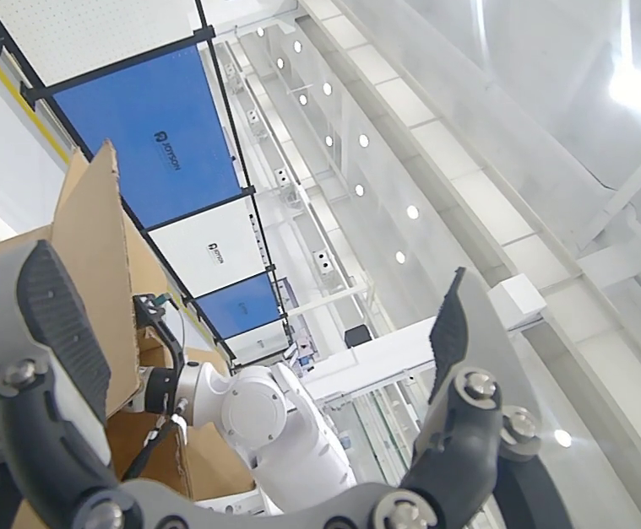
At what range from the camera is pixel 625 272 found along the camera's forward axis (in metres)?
4.685

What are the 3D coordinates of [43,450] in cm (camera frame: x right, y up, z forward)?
(-4.8, -3.3, 6.3)

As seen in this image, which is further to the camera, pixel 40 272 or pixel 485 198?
pixel 485 198

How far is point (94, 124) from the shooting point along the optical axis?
241.1cm

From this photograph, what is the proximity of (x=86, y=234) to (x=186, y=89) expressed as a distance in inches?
100.53

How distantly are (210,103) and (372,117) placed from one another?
4.447 meters

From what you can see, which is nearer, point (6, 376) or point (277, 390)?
point (6, 376)

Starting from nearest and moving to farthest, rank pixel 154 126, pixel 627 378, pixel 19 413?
pixel 19 413 < pixel 154 126 < pixel 627 378

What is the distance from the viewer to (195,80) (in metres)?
2.457

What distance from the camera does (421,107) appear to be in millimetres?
6148

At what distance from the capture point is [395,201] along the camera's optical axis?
660.5 centimetres

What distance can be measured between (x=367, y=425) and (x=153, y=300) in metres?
6.752

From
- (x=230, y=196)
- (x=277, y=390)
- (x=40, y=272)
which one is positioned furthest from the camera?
(x=230, y=196)

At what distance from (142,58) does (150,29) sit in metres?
0.183

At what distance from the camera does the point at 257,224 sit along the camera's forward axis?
385.7 cm

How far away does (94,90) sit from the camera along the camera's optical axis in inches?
88.37

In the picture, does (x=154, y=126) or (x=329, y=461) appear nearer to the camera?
(x=329, y=461)

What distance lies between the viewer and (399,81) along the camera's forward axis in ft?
20.687

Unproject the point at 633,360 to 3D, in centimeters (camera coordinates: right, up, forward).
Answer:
(336.6, -104.1, 474.6)

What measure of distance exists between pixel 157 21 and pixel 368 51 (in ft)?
16.803

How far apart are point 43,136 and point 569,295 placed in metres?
5.526

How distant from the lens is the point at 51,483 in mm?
61

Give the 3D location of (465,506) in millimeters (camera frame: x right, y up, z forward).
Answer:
(23, -39, 69)
